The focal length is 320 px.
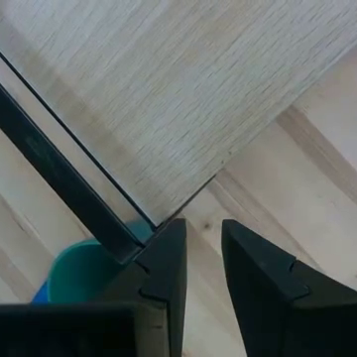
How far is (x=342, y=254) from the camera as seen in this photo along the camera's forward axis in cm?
26.2

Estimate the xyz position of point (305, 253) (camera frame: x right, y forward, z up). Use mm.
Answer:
(107, 269, -63)

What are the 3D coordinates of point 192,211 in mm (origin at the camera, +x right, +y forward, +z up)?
(12, 288, -30)

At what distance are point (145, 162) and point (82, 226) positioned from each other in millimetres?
205

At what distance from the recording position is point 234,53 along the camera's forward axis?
0.122 meters

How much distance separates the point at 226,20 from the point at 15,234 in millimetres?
309

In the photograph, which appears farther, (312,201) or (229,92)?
(312,201)

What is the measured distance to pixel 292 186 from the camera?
0.867ft

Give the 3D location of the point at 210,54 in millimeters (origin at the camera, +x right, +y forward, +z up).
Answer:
(12, 125, 48)

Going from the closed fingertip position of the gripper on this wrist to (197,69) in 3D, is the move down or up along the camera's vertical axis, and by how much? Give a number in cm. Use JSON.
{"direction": "up", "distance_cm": 6.1}

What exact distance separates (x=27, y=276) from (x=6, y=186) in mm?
98

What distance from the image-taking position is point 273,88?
0.395 ft

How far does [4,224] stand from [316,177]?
308mm

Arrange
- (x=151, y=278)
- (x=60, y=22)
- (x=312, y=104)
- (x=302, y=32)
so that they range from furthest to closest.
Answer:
(x=312, y=104) → (x=60, y=22) → (x=302, y=32) → (x=151, y=278)

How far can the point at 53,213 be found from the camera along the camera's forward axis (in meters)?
0.322

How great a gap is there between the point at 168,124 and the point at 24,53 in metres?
0.074

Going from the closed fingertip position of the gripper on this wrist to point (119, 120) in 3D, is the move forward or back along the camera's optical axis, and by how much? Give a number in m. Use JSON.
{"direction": "forward", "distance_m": 0.028}

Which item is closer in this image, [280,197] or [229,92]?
[229,92]

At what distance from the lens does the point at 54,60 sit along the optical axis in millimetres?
141

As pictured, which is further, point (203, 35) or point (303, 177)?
point (303, 177)

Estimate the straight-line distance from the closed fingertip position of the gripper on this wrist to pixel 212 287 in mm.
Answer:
202

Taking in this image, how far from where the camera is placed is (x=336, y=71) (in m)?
0.245

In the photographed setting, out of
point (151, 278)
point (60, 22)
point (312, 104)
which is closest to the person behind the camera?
point (151, 278)

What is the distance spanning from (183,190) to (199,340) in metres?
0.225

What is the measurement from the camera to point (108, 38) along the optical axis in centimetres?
13.4

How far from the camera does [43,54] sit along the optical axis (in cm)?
14.2

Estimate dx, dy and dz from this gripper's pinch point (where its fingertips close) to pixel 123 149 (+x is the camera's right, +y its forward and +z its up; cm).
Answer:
(-3.5, 2.9, 3.1)
